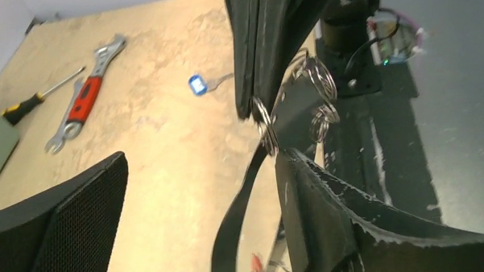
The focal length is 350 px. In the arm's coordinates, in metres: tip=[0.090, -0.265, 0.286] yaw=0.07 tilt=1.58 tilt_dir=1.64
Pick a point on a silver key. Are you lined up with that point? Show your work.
Silver key: at (213, 83)
Spot straight below the gripper: below the image
Offset right in the image ~ -0.095 m
Offset up in the image ~ 0.323 m
Image right, in the arm's axes = (cos(yaw), sin(yaw)) = (cos(0.07), sin(0.07)) = (0.998, 0.070)
Image up, in the arm's axes = (-sin(yaw), cos(yaw)) = (-0.070, 0.998)
Move = offset right * image right + offset up * image up = -0.095 * (0.998, 0.070) + 0.323 * (-0.070, 0.998) = (-0.117, 0.316) m
Target = tip + move = (0.090, -0.265) + (-0.117, 0.316) = (-0.027, 0.051) m
Length of the move = sqrt((-0.117)**2 + 0.316**2) = 0.337 m
Lined up (within 0.02 m)? 0.337 >= 0.02, so no
